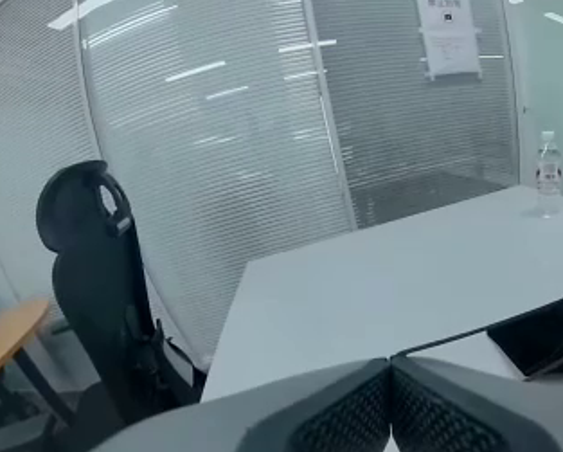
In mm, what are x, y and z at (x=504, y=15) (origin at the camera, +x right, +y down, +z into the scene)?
(1097, -1219, 921)

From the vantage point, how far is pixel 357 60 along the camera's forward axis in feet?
3.605

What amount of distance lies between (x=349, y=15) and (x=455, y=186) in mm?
1020

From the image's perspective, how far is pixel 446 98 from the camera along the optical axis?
3.625ft

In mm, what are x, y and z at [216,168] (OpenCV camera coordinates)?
(-296, -255, 1280)

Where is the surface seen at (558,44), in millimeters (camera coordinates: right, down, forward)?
(1714, -1309, 973)

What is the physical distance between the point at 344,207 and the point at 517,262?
95.0cm

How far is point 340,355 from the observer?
14.31 inches

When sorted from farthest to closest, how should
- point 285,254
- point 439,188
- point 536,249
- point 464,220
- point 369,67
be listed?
1. point 439,188
2. point 369,67
3. point 285,254
4. point 464,220
5. point 536,249

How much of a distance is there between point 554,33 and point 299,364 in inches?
92.65

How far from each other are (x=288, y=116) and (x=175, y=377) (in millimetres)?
1059

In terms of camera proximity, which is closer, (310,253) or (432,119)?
(310,253)

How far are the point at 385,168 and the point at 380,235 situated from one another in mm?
638

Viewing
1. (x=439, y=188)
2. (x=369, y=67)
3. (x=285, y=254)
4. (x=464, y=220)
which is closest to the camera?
(x=464, y=220)

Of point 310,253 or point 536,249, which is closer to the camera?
point 536,249

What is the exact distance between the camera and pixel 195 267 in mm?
1421

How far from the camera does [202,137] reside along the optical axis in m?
1.244

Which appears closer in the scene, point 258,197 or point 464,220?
point 464,220

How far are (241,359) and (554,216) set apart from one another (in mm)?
768

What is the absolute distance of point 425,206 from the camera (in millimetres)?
1276

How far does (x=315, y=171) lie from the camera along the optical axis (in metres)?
1.259

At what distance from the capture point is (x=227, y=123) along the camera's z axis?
1.221 m

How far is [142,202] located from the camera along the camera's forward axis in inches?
52.83
